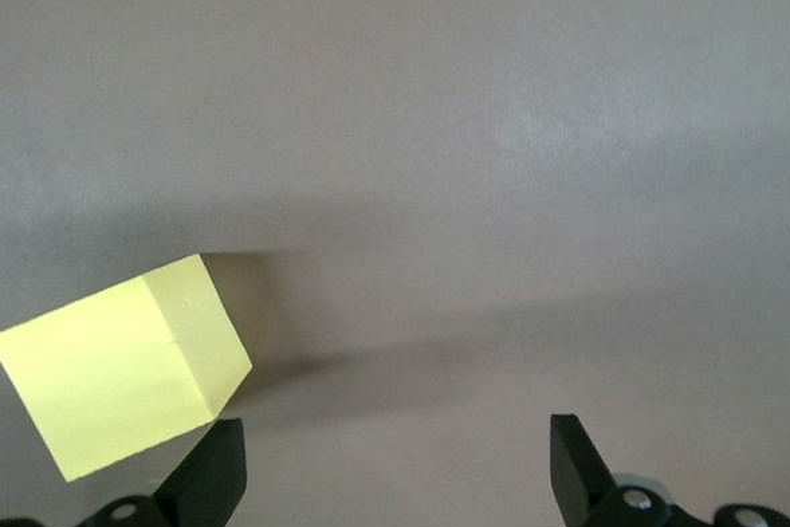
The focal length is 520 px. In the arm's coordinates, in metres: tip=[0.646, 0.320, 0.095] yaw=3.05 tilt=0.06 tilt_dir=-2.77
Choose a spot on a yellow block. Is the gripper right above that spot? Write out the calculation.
Yellow block: pixel (138, 362)
Where the gripper would land: (397, 339)
Gap right in the picture ≈ -0.096 m
Gap up in the picture ≈ 0.011 m (as if seen from straight overhead; perspective puts the point's pixel below the landing spot)
Picture right, in the arm's axes = (cos(yaw), sin(yaw)) = (cos(3.05), sin(3.05)) = (-0.996, 0.091)
Picture up, in the arm's axes = (-sin(yaw), cos(yaw)) = (-0.091, -0.996)
Move = gap right × picture right + gap up × picture up = -0.096 × (-0.996, 0.091) + 0.011 × (-0.091, -0.996) = (0.095, -0.020) m
Target = tip + move = (0.646, 0.320) + (0.095, -0.020) = (0.741, 0.300) m
Distance to move = √(0.095² + (-0.020)²) = 0.097 m
Lined up (within 0.02 m)? 0.097 ≥ 0.02, so no
